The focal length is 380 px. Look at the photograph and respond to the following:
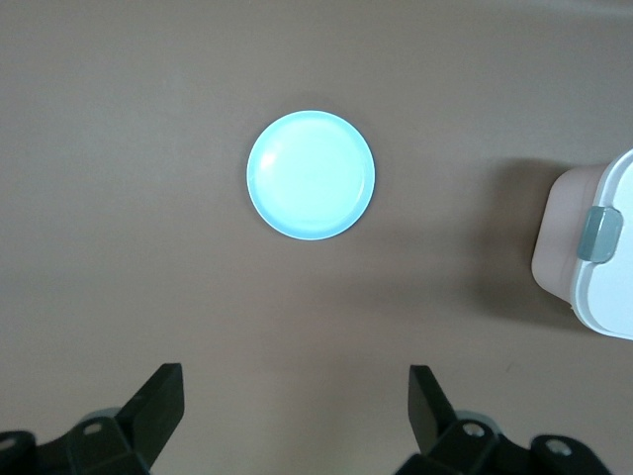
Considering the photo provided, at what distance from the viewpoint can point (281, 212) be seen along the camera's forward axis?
0.575m

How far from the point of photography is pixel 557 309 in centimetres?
62.5

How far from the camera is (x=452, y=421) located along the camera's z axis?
115 mm

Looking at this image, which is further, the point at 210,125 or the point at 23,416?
the point at 23,416

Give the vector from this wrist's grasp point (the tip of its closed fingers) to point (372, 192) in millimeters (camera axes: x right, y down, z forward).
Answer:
(88, -135, 400)

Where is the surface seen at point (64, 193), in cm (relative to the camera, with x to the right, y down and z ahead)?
(-37.7, -7.1, 56.2)

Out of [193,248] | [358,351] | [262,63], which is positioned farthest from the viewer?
[358,351]

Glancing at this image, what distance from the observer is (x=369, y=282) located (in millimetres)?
604

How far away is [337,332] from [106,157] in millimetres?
438

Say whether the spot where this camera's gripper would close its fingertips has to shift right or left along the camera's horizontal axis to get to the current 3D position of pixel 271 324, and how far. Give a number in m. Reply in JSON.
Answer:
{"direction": "left", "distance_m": 0.066}

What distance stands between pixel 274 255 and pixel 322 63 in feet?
0.953

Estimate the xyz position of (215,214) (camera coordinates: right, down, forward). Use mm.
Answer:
(-157, -41, 577)

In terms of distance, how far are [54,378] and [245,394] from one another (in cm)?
30.4

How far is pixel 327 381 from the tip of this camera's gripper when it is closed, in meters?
0.492

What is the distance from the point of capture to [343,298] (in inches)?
23.85

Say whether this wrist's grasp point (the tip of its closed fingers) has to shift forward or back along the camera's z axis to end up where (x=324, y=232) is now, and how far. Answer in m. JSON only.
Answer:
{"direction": "forward", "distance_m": 0.412}

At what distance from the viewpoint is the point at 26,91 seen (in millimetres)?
539

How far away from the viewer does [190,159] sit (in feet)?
1.846

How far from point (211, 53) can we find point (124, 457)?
56.5cm

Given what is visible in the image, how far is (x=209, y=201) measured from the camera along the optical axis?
0.573 m

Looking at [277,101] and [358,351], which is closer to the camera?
[277,101]

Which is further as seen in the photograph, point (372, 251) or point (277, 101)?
point (372, 251)

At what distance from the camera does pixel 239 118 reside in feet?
1.827

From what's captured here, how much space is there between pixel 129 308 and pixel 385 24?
572mm

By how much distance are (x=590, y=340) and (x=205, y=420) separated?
65.5 cm

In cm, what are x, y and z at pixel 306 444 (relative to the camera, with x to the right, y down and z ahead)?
(-2.3, 34.2, 64.3)

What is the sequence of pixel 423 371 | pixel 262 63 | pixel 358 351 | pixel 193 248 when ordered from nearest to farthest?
pixel 423 371 → pixel 262 63 → pixel 193 248 → pixel 358 351
